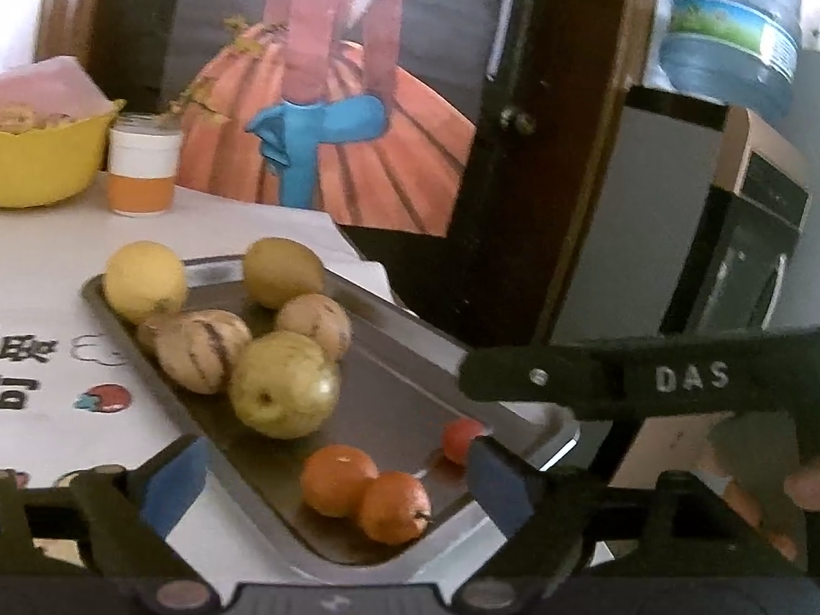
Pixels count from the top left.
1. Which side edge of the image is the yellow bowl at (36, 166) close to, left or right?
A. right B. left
B
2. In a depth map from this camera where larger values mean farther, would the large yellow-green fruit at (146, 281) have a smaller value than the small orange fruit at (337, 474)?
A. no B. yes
A
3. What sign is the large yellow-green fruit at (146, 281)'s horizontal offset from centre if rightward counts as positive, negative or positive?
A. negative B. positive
A
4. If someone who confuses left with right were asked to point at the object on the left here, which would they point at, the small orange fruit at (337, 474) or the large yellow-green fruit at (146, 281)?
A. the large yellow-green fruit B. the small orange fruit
B
